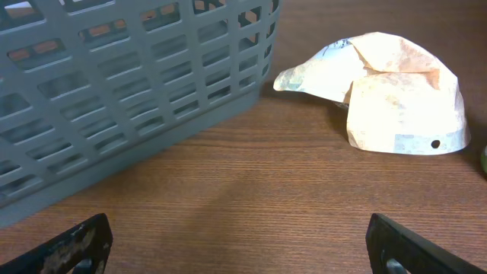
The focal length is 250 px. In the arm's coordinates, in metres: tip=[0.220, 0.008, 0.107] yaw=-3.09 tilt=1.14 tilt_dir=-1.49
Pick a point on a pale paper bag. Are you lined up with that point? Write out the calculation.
Pale paper bag: pixel (396, 94)
Spot straight below the gripper: below the picture
Offset right in the picture ≈ 0.148 m
Offset up in the picture ≈ 0.156 m
Picture right, in the arm's axes = (cos(yaw), sin(yaw)) = (cos(-3.09), sin(-3.09)) = (-0.999, -0.052)
Picture up, in the arm's axes = (-sin(yaw), cos(yaw)) = (0.052, -0.999)
Move = offset right * picture right + offset up * picture up = 0.148 * (-0.999, -0.052) + 0.156 * (0.052, -0.999) = (-0.140, -0.164) m
New position = tip + move = (0.220, 0.008) + (-0.140, -0.164) = (0.080, -0.156) m
Length of the move = sqrt((-0.140)^2 + (-0.164)^2) = 0.216 m
Lined up (within 0.02 m)? 0.216 >= 0.02, so no
